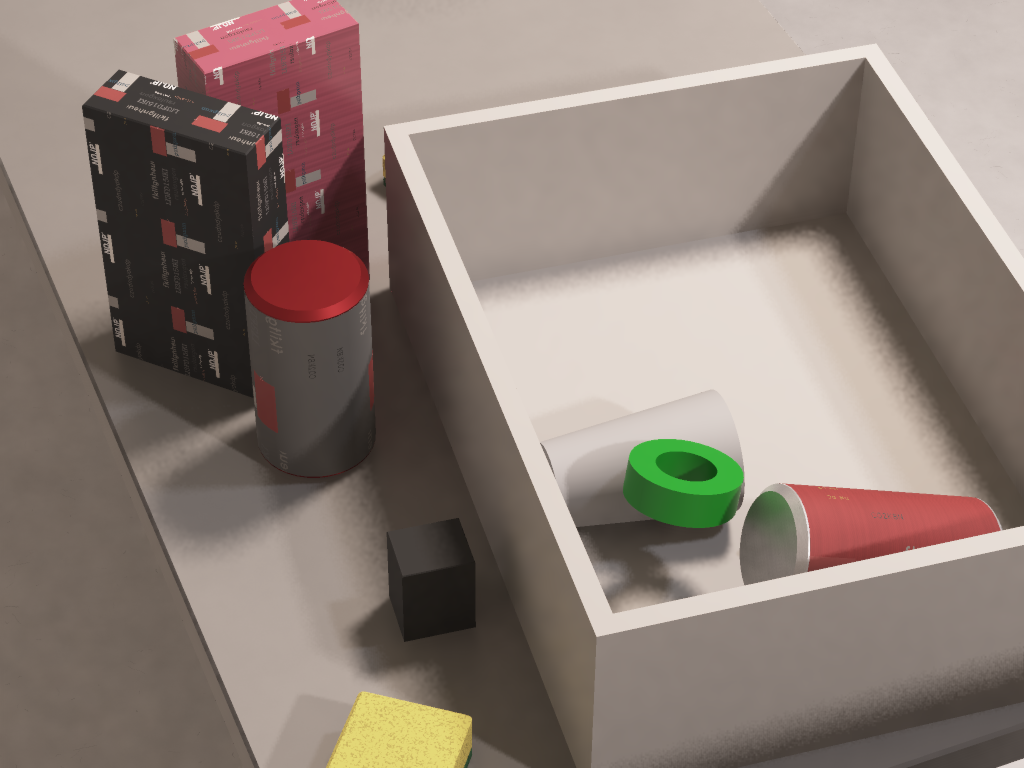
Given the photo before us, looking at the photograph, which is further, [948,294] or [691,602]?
[948,294]

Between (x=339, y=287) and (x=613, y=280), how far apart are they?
0.243m

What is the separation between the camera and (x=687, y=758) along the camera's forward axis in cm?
120.9

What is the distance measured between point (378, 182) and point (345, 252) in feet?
0.816

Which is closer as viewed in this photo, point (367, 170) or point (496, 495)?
point (496, 495)

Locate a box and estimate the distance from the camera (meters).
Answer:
(183, 221), 1.351 meters

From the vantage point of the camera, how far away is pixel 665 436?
130.5 cm

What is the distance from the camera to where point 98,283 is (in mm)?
1494

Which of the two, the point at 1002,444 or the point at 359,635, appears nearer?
the point at 359,635

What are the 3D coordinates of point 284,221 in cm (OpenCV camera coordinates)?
(-12.5, -8.9, 136.5)

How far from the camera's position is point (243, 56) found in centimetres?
134.6

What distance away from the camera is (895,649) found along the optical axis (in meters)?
1.198

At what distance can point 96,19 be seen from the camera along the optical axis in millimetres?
1698

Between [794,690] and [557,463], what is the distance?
184 millimetres

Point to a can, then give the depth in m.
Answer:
[311,357], 1.307 m

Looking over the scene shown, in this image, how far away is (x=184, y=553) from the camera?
133.0cm

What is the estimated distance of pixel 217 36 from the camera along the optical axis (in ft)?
4.462

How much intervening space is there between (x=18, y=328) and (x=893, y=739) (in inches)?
54.38

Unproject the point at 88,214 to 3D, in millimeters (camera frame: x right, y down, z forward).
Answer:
(-262, -105, 1542)
